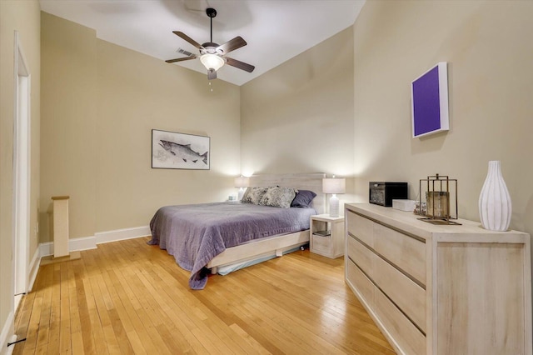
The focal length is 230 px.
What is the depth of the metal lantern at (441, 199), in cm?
145.8
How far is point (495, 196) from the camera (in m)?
1.100
